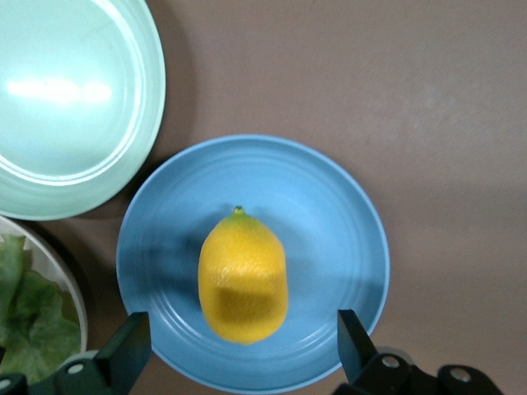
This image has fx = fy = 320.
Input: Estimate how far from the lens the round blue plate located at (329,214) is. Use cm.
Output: 23.6 cm
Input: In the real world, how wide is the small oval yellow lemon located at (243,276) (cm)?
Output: 5.6 cm
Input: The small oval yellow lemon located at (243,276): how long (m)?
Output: 0.088 m
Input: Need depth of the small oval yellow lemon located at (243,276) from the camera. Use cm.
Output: 19.1 cm
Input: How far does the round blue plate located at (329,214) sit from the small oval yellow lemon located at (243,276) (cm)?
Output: 8.4 cm
